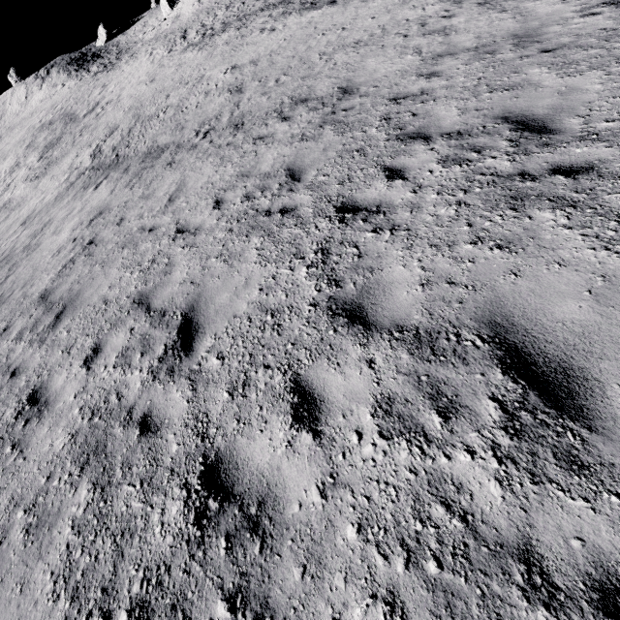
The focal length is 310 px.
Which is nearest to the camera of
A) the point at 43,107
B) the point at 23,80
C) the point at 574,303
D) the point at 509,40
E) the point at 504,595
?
the point at 504,595

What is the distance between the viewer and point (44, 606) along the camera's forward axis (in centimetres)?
265

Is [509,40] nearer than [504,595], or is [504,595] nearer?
[504,595]

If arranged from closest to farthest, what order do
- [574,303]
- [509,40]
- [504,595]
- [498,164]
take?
[504,595] < [574,303] < [498,164] < [509,40]

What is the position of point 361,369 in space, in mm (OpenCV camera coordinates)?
(507, 583, 3031)

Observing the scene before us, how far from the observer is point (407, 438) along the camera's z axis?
2.47 metres

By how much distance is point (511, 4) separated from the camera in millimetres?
8094

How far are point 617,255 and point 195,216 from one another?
24.0ft

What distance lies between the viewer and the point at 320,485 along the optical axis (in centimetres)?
250

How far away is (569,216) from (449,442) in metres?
2.75

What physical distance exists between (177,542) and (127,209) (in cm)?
997

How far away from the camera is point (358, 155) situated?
6.04m

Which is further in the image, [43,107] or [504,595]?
[43,107]

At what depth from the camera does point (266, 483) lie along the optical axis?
2.67m

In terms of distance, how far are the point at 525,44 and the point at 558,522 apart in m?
8.69

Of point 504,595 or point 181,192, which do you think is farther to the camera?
point 181,192

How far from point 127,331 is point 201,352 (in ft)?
6.29

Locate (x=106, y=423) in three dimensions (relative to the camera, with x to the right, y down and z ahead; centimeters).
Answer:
(-258, 144, 392)

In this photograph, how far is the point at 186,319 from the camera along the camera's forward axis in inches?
186

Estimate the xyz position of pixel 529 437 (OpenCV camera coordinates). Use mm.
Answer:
(1539, 893, 2174)

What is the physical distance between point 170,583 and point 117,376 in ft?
9.52

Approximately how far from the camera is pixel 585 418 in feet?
6.97

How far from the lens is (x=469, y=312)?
9.78 feet
